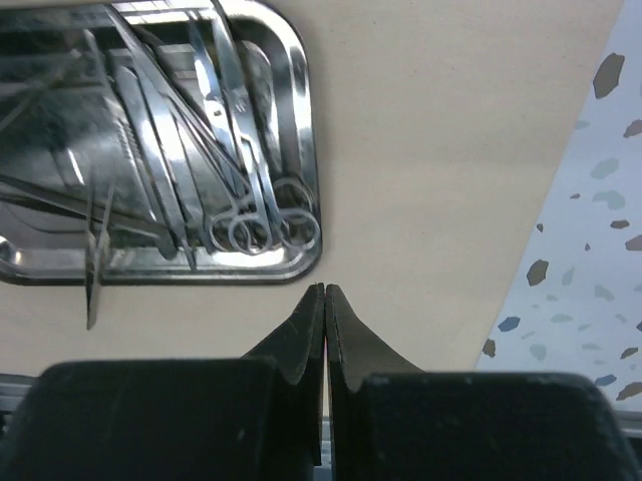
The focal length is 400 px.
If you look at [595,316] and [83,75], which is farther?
[595,316]

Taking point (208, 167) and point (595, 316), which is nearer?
point (208, 167)

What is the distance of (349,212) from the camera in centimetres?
23.9

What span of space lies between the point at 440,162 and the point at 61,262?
262 millimetres

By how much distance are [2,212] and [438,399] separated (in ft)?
1.05

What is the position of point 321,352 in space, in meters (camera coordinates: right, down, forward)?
(-0.002, 0.024, 0.088)

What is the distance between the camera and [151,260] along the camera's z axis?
26.7cm

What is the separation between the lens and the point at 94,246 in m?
0.27

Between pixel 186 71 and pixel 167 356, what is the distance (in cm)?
21.9

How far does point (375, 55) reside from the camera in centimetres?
19.3

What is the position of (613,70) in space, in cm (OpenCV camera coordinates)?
(13.9, -8.6, 19.0)

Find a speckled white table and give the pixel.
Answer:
(592, 252)

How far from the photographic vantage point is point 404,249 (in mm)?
249

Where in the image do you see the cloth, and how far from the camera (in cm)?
[431, 150], 21.6 cm

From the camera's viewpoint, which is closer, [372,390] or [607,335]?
[372,390]

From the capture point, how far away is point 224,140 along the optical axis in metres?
0.22

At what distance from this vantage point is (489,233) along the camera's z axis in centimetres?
24.0

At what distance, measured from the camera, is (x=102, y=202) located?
24.7 cm

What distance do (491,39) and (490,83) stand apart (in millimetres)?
20
